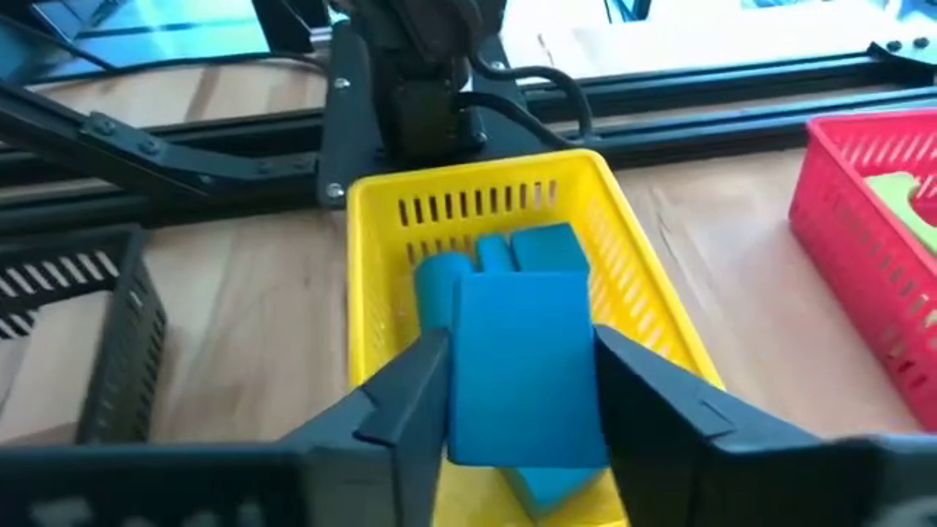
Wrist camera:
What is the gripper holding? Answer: A blue block
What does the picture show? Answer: A robot gripper holds a blue block above a yellow basket of blue blocks on a wooden table, with a black basket on the left and a pinkish-red one on the right.
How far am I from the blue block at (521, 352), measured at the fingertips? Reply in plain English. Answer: About 1.4 centimeters straight-line.
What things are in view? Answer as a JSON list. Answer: ["gripper fingers", "blue blocks", "yellow basket", "black basket", "pinkish-red basket", "green object", "wooden table", "black metal rails", "black cables"]
